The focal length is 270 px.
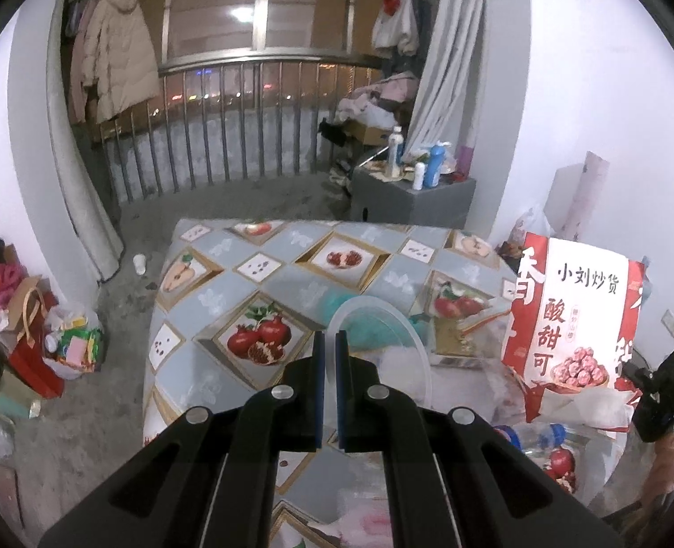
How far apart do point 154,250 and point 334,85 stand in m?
1.808

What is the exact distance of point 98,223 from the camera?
924mm

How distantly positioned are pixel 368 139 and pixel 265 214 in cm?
77.3

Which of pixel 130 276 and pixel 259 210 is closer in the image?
pixel 130 276

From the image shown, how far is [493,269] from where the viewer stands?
47.9 cm

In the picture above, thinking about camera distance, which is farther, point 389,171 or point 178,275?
point 389,171

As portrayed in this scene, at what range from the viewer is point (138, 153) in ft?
5.187

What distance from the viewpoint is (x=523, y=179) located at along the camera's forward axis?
1166 mm

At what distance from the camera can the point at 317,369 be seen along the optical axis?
0.319 ft

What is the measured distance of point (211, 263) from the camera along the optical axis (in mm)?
443

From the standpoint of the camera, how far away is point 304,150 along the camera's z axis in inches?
84.48

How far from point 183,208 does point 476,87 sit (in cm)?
200.2

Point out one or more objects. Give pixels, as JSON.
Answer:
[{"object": "red-and-white snack bag", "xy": [573, 328]}, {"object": "clear plastic bag", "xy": [472, 384]}]

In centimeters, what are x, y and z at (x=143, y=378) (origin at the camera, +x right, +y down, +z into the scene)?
(-66.1, 36.0, 71.3)

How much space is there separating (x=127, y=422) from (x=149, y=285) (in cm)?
66.7

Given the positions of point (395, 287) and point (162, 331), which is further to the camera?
point (395, 287)

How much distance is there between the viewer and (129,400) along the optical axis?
2.088 ft

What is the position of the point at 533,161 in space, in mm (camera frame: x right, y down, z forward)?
(1078, -608, 1112)
